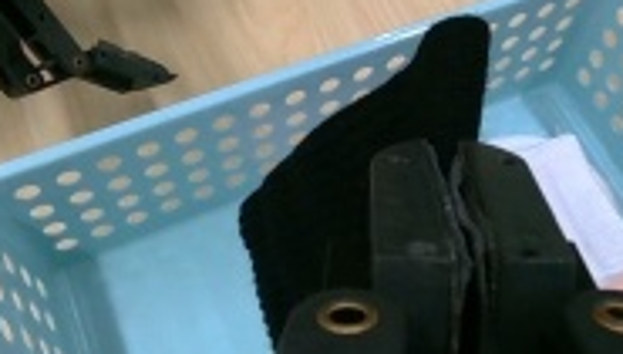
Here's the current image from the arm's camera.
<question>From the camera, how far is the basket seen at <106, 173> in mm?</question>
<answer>roughly 285 millimetres</answer>
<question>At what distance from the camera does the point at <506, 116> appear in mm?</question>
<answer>roughly 369 millimetres</answer>
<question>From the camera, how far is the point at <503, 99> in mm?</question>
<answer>roughly 370 millimetres</answer>
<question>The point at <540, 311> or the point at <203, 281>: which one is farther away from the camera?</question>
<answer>the point at <203, 281></answer>
